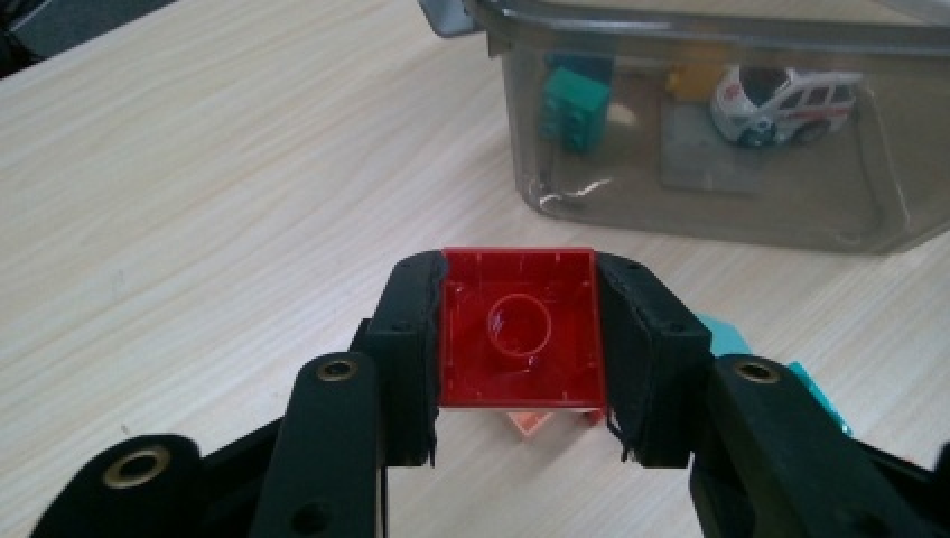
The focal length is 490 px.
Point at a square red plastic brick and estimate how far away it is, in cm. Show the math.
Pixel: (518, 328)
Edges: (522, 249), (522, 406)
Apparent size = 406 - 249 = 157 px
True size: about 3.5 cm
Distance from the camera = focal length * true size / apparent size = 490 * 3.5 / 157 = 10.9 cm
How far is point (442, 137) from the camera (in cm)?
28.9
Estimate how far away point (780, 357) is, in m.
0.217
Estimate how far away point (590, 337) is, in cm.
10.1
